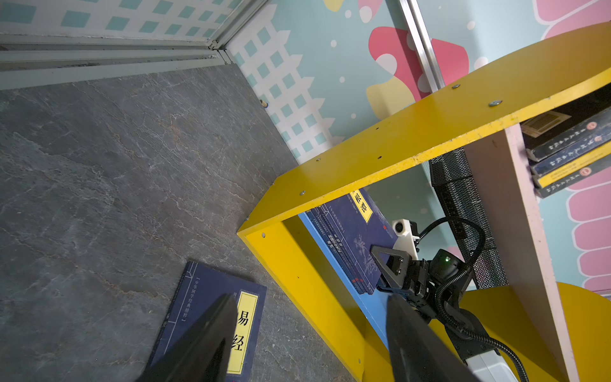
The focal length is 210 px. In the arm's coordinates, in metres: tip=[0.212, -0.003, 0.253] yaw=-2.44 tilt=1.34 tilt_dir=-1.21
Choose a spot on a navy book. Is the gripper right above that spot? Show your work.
Navy book: pixel (359, 224)
Where the gripper would land: (91, 347)
Offset right in the picture ~ 0.243 m
Offset up in the picture ~ 0.173 m
Picture right, in the arm's axes = (cos(yaw), sin(yaw)) = (cos(-2.44), sin(-2.44)) = (-0.764, -0.645)
Picture up, in the arm's axes = (-sin(yaw), cos(yaw)) = (0.645, -0.764)
Move = offset right * picture right + offset up * picture up = 0.243 * (-0.764, -0.645) + 0.173 * (0.645, -0.764) = (-0.074, -0.289) m
Target = tip + move = (0.212, -0.003) + (-0.074, -0.289) = (0.138, -0.292) m
Length of the move = sqrt((-0.074)**2 + (-0.289)**2) = 0.298 m
Lined up (within 0.02 m)? 0.298 >= 0.02, so no
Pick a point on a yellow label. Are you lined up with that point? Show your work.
Yellow label: pixel (247, 301)
Where the gripper would land: (91, 347)
Offset right in the picture ~ 0.158 m
Offset up in the picture ~ 0.063 m
Picture right, in the arm's axes = (cos(yaw), sin(yaw)) = (cos(-2.44), sin(-2.44)) = (-0.764, -0.645)
Picture up, in the arm's axes = (-sin(yaw), cos(yaw)) = (0.645, -0.764)
Move = offset right * picture right + offset up * picture up = 0.158 * (-0.764, -0.645) + 0.063 * (0.645, -0.764) = (-0.080, -0.150) m
Target = tip + move = (0.212, -0.003) + (-0.080, -0.150) = (0.132, -0.153) m
Length of the move = sqrt((-0.080)**2 + (-0.150)**2) = 0.170 m
Lined up (within 0.02 m)? 0.170 >= 0.02, so no
